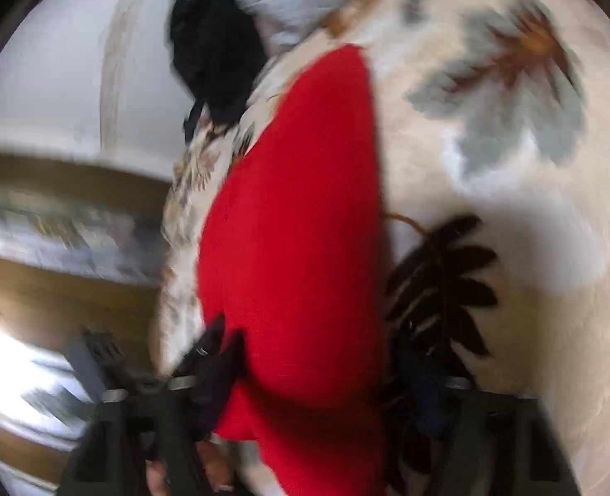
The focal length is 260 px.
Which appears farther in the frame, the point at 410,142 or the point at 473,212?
the point at 410,142

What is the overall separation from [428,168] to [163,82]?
1064 mm

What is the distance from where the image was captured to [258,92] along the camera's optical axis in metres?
0.39

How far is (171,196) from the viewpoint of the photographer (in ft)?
2.58

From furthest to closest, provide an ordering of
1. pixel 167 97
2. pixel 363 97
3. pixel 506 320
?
pixel 167 97, pixel 363 97, pixel 506 320

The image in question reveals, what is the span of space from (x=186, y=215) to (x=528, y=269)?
2.281 ft

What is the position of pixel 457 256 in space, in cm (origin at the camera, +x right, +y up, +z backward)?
(6.4, -0.3, -9.4)

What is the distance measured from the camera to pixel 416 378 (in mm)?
77

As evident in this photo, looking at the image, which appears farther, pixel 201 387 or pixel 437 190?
pixel 437 190

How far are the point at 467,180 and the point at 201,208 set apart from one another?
0.50 m

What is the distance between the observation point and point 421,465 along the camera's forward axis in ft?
0.23

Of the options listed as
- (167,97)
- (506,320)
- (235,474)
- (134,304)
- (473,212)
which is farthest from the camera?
(134,304)

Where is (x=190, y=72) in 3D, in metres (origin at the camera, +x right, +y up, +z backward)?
(-0.266, 0.409, -0.442)

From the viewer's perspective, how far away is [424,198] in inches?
4.46

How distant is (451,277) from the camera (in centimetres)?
9.4

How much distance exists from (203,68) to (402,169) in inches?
20.55

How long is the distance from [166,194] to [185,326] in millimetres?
1054

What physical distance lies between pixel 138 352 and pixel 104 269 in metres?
0.42

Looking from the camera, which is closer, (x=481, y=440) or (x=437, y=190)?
(x=481, y=440)

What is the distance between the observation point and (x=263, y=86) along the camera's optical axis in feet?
1.23

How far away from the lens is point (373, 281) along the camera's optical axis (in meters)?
0.11

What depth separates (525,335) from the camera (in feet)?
0.20

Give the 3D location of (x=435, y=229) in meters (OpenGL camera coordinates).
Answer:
(0.059, 0.009, -0.105)
